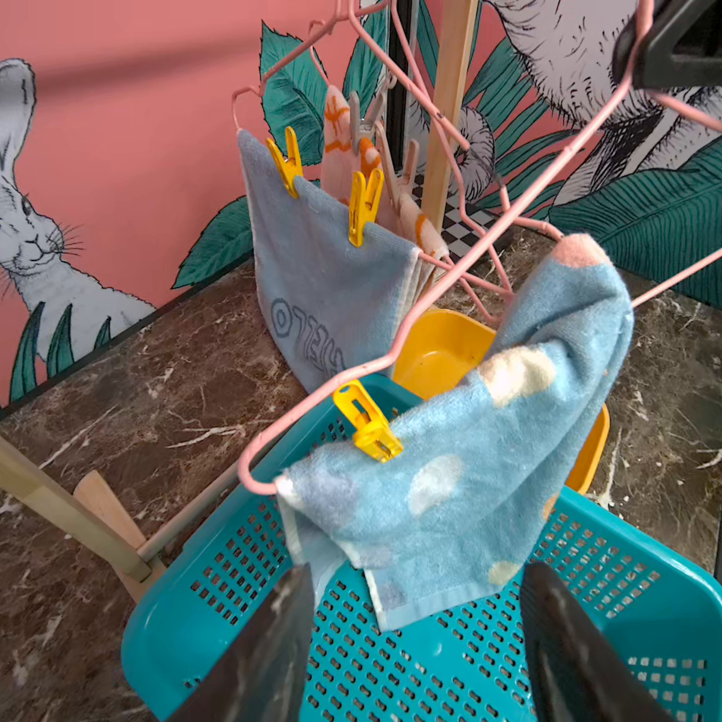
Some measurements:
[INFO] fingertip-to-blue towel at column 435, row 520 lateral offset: right: 16 millimetres
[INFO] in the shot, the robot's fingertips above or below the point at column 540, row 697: above
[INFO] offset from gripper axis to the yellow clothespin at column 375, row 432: left: 18 millimetres, then down: 36 millimetres
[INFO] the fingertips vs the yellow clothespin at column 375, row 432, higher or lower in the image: lower
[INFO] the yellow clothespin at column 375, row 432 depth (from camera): 199 millimetres
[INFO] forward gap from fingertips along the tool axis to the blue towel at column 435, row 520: 123 millimetres
